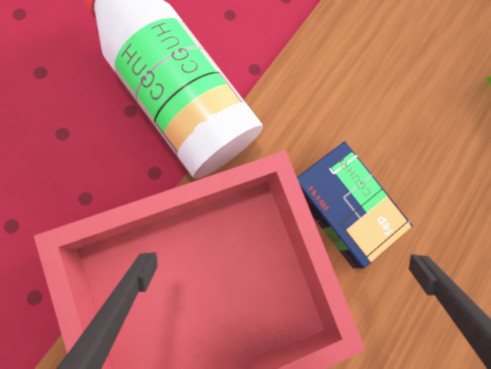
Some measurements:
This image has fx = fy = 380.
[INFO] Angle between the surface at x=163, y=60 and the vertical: 81°
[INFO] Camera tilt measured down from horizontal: 77°
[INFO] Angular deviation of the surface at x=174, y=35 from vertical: 66°
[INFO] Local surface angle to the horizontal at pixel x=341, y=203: 0°
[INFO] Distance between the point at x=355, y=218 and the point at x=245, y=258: 6.7 cm
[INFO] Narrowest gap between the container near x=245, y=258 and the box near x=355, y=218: 0.5 cm
